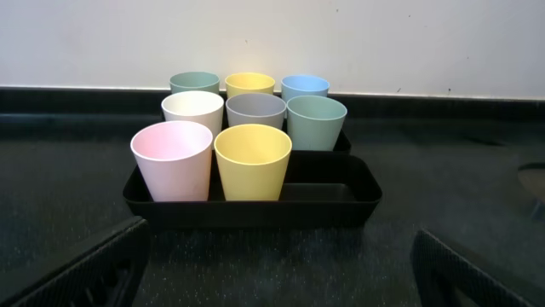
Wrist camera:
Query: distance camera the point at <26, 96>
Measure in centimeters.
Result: The point at <26, 96> sits about 46.1 centimeters away.
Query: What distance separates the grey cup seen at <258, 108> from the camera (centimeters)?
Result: Depth: 36.5 centimeters.
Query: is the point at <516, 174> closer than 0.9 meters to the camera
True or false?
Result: true
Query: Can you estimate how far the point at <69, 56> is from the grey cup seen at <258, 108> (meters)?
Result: They're about 0.332 meters apart.
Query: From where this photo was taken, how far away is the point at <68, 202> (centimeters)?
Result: Around 31.2 centimeters.
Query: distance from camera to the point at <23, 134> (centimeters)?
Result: It's 42.9 centimeters away.
